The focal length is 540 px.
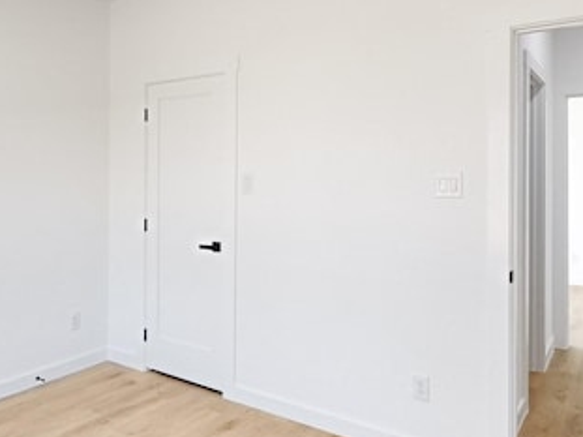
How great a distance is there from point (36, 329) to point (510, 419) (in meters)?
2.87

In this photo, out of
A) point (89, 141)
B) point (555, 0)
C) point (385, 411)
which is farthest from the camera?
point (89, 141)

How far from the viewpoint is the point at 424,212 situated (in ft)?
9.51

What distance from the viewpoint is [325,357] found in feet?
10.6

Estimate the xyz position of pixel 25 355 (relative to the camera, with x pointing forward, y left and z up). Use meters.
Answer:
(3.52, 1.81, -0.93)

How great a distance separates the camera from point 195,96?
3.65 meters

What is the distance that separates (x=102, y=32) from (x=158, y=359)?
2524 millimetres

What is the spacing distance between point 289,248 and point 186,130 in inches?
45.0

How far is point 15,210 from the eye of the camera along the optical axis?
3.39 m

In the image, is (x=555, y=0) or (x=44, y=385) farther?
(x=44, y=385)

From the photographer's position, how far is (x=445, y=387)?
2.91 meters

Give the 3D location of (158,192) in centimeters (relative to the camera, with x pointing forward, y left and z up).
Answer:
(389, 99, 19)

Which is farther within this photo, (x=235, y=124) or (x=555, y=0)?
(x=235, y=124)

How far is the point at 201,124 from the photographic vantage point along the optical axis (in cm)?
365

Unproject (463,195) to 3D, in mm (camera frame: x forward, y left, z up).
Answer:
(2799, -805, 119)

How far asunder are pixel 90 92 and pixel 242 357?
2.22 meters

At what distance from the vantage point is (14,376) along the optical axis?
11.3ft

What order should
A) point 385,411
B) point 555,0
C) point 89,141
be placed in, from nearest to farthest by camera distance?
point 555,0 < point 385,411 < point 89,141

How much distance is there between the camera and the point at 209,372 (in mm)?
3726

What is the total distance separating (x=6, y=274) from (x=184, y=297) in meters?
1.22

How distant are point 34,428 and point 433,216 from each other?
2484 millimetres

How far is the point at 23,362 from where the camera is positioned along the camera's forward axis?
3.51 m

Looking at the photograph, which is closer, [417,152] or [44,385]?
[417,152]
